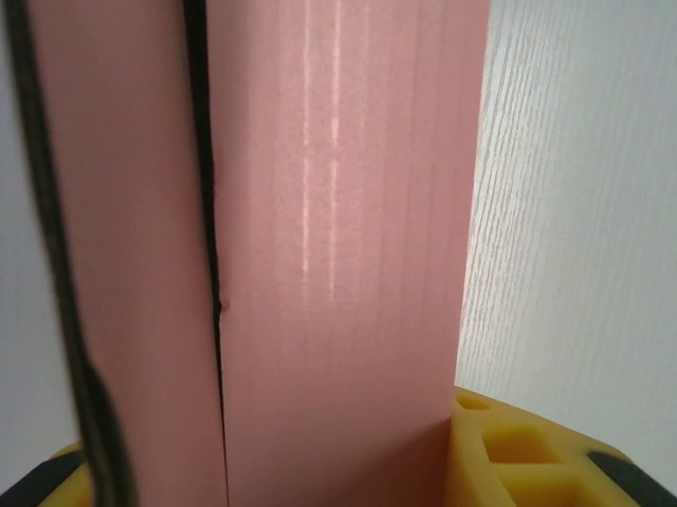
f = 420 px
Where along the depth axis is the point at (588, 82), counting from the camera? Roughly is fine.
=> 17 centimetres
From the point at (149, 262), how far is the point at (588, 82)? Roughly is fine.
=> 19 centimetres
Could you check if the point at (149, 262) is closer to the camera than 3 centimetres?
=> No
